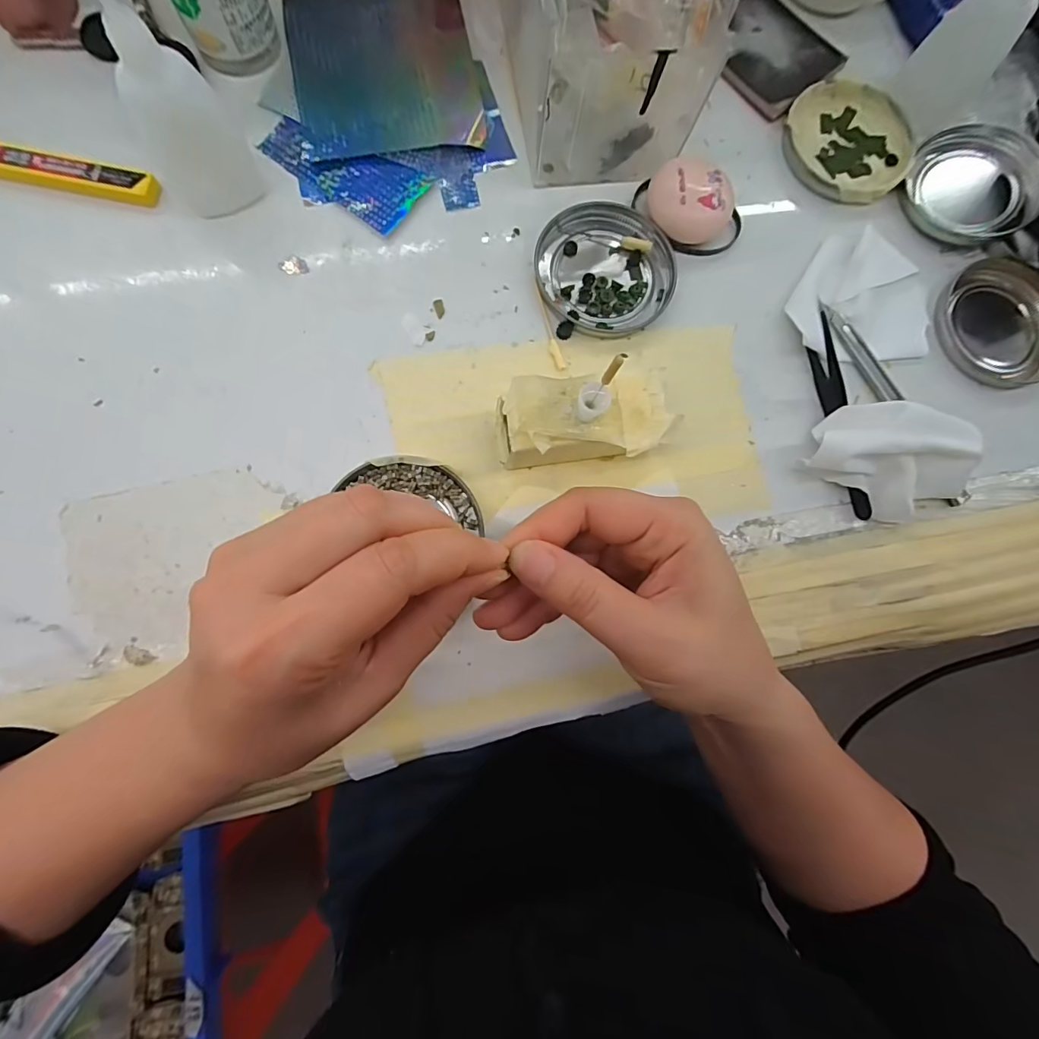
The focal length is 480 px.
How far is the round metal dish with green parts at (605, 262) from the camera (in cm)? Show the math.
Edges: (534, 270), (677, 270)
Actual span ≈ 8.2 cm
Span in pixels = 677 - 534 = 143 px
Depth = focal length * actual span / span in pixels = 480 * 8.2 / 143 = 27.5 cm
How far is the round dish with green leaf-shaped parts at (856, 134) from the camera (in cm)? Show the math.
Edges: (783, 141), (913, 141)
Actual span ≈ 8.2 cm
Span in pixels = 913 - 783 = 130 px
Depth = focal length * actual span / span in pixels = 480 * 8.2 / 130 = 30.3 cm
